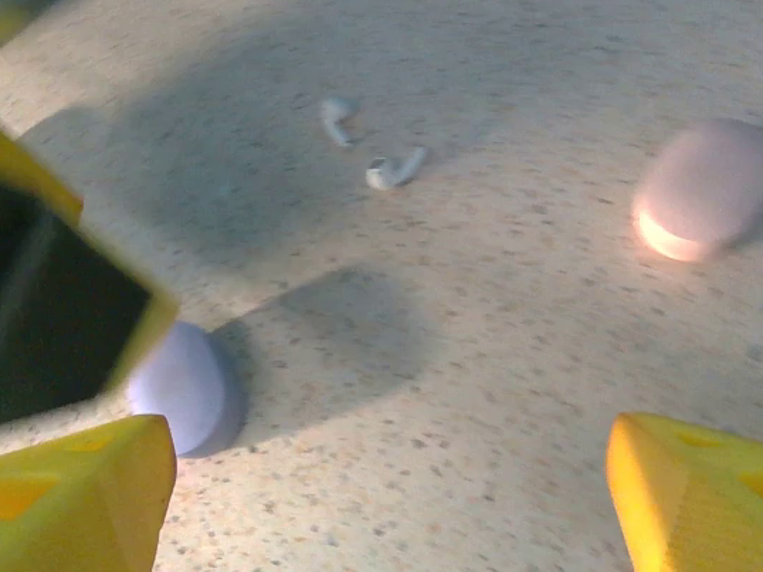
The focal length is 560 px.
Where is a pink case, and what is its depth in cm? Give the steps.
Position in the image: (709, 189)
Opposite edges: (656, 252), (757, 127)
Size in pixels = √((757 − 656)² + (252 − 127)²) = 161 px
Physical size ≈ 6.3 cm
Depth = focal length × physical size / size in pixels = 560 × 6.3 / 161 = 21.9 cm
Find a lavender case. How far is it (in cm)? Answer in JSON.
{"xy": [182, 389], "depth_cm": 22.4}
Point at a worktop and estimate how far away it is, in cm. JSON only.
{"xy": [492, 359], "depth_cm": 22.4}
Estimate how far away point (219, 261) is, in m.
0.281
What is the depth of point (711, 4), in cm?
27.6
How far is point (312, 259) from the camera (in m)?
0.268
